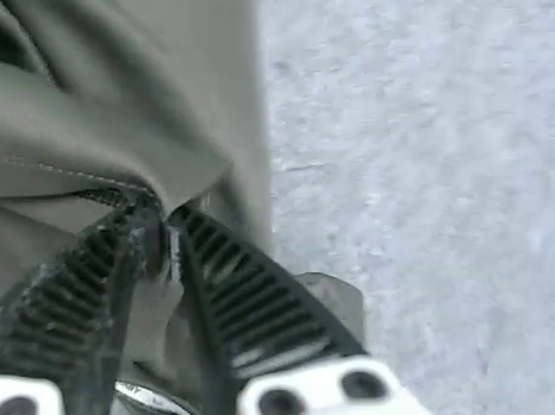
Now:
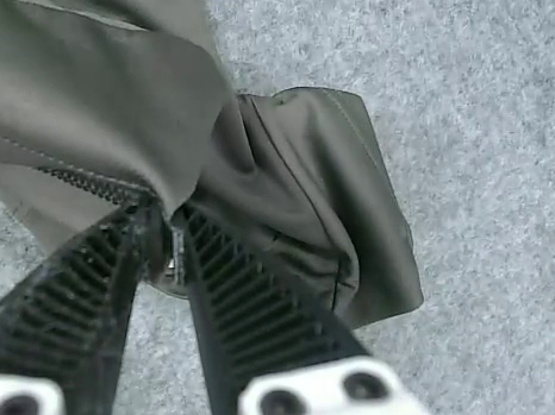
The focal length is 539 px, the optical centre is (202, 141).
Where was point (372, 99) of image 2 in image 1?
[368, 295]
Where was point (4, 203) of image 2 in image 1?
hidden
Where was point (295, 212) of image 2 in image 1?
hidden
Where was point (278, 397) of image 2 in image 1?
on the gripper
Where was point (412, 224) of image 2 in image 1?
out of view
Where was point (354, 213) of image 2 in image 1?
hidden
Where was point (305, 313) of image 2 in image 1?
on the gripper
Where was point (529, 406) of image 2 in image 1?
out of view
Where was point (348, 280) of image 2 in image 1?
out of view
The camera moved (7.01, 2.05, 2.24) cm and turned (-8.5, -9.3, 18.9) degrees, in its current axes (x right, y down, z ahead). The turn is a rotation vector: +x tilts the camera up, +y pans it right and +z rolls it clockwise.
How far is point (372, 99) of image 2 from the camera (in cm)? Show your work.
Match in image 1: (368, 295)
Lens distortion: small
With the camera's turn undone = (368, 295) rotated by (8.5, 9.3, -18.9) degrees = (494, 142)
Shift in x = 494 - 372 = 122 px
Pixels from centre = 494 - 202 = 292 px
Depth = (focal length * move right - pixels from centre * move ahead) / shift = (539 * 7.01 - 292 * 2.24) / 122 = (3778.39 - 654.08) / 122 = 3124.31 / 122 = 25.6 cm
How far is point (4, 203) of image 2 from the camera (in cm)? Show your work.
Match in image 1: hidden, so can't triangulate
Depth by eye ≈ 21.7 cm
